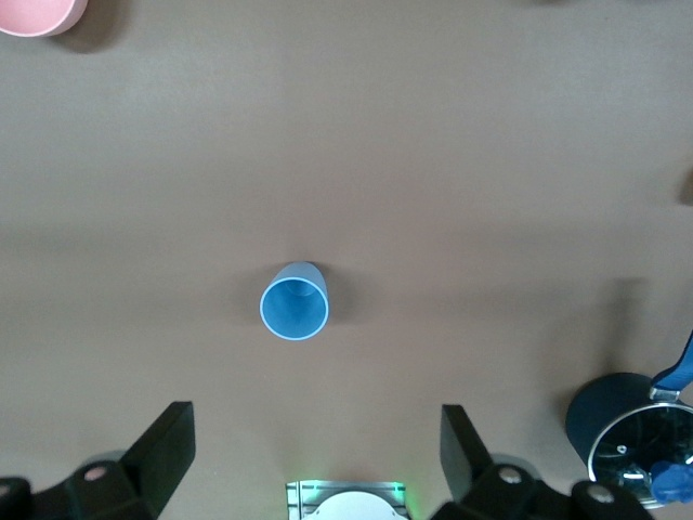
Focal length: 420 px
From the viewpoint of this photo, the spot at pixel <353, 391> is 25.0 in away.
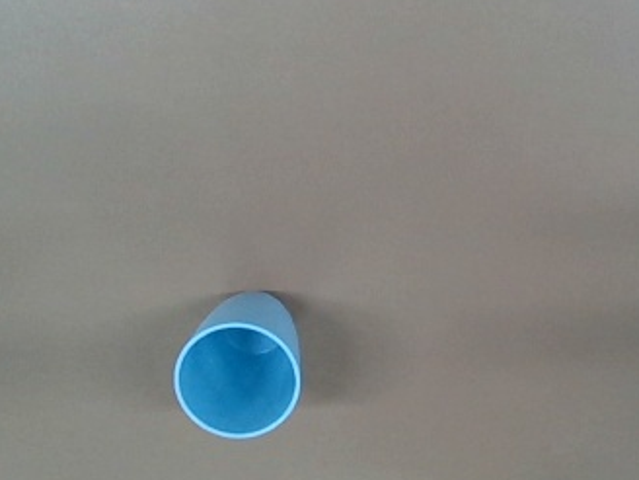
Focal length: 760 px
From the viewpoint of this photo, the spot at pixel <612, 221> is 21.4 in away.
